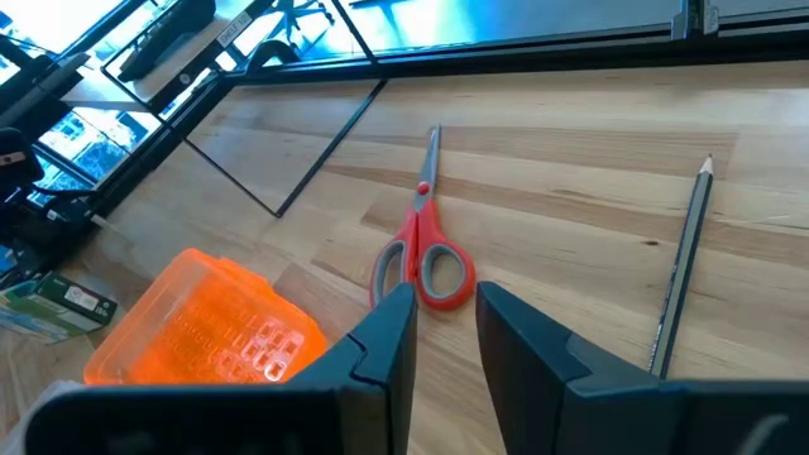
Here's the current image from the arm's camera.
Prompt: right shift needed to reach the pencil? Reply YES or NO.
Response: YES

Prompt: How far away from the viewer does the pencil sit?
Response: 20.9 cm

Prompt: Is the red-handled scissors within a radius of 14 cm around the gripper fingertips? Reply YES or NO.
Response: NO

